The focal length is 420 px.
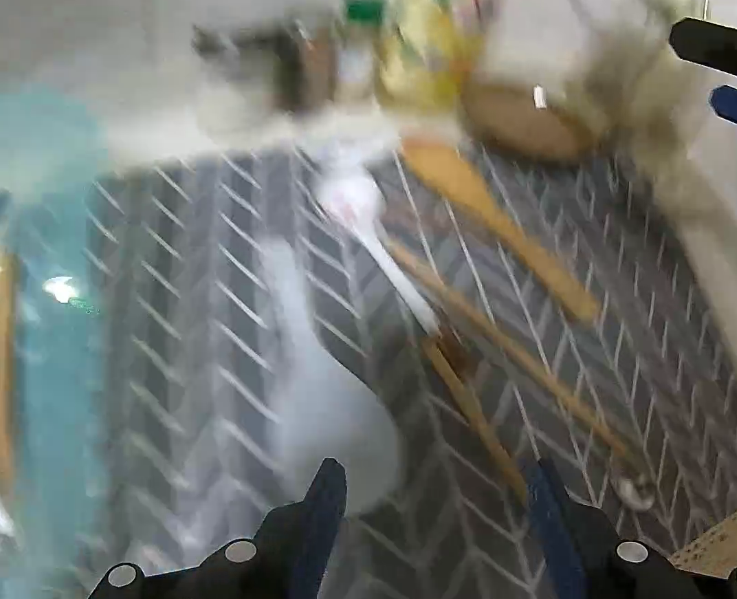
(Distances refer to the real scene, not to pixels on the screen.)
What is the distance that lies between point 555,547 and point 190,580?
80 millimetres

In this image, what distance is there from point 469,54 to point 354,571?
401 mm

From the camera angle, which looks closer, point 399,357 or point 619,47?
point 399,357

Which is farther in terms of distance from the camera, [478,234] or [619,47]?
[619,47]

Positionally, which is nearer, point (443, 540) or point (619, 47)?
point (443, 540)

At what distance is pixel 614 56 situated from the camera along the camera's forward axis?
37.7 centimetres

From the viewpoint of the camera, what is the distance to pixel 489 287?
27.7cm

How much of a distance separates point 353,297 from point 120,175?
22.6 cm

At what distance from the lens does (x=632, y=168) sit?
0.316 m

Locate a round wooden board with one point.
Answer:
(526,123)

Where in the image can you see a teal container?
(47, 307)

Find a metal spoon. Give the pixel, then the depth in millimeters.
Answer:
[633, 490], 203 millimeters

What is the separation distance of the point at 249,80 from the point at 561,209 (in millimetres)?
287

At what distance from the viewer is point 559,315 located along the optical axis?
0.272 meters

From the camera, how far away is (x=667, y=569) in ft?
0.171

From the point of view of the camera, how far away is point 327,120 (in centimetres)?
37.2

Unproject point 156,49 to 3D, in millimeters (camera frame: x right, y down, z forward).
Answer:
(-218, -251, 328)

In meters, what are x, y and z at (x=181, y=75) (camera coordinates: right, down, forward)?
(-0.195, -0.229, 0.356)

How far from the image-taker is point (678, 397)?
245 mm

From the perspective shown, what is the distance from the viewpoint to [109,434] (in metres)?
0.193

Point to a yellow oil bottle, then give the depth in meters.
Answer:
[445,26], 0.301 meters

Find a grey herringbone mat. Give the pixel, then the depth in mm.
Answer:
[184, 335], 232 mm

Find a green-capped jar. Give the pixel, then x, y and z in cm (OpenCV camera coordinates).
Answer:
[359,47], at (-1.7, -22.8, 33.5)
